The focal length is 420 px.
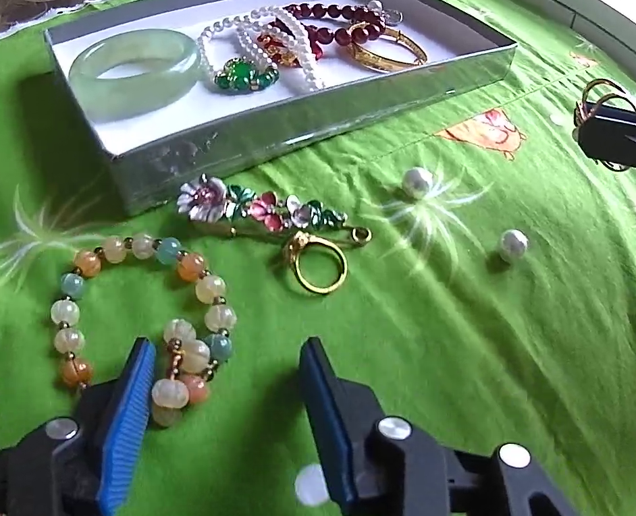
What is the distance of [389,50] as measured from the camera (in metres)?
0.27

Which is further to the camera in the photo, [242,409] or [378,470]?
[242,409]

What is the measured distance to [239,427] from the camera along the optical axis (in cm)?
11.5

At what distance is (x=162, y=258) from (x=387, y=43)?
235 millimetres

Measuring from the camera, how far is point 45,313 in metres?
0.12

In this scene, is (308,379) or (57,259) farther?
(57,259)

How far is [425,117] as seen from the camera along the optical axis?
0.22m

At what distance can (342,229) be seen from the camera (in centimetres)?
16.4

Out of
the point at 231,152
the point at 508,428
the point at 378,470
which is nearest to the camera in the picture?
the point at 378,470

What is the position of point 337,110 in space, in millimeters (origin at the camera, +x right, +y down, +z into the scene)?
(11, -67, 183)

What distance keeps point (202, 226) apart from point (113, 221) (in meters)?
0.04

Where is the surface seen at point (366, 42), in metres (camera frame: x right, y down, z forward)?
(0.041, -0.152, 0.270)

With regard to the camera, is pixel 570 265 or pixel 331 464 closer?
pixel 331 464

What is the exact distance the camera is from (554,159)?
0.736ft

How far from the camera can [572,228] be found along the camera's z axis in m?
0.19

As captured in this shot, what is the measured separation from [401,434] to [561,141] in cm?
24.8

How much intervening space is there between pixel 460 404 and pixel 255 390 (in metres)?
0.07

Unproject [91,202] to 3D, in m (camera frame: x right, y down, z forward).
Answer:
(-0.094, -0.024, 0.154)

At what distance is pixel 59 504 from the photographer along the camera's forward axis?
4.9 centimetres

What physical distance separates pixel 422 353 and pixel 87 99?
19.1 centimetres

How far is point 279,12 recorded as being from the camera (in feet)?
0.79

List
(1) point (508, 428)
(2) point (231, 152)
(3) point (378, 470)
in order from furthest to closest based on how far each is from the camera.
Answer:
(2) point (231, 152)
(1) point (508, 428)
(3) point (378, 470)

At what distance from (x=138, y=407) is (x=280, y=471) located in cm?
4.6
